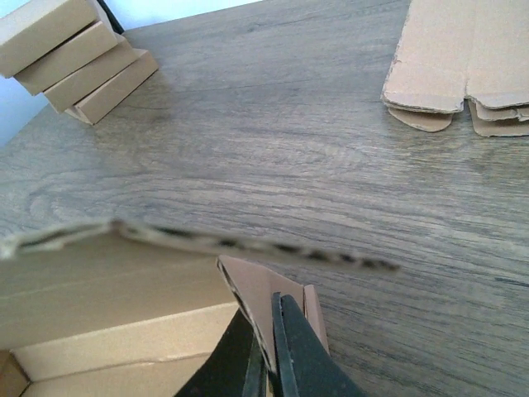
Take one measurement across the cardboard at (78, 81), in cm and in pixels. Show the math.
Actual span ≈ 13.2 cm
Edge pixels: (50, 103), (129, 44)
Apparent span = √((129 − 50)² + (103 − 44)²) = 99 px
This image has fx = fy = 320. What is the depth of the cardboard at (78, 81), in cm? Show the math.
Depth = focal length × actual span / apparent span = 320 × 13.2 / 99 = 42.7 cm
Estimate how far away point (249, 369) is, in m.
0.063
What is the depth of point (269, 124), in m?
0.313
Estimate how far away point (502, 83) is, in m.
0.231
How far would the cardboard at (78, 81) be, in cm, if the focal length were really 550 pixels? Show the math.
Depth = focal length × actual span / apparent span = 550 × 13.2 / 99 = 73.3 cm
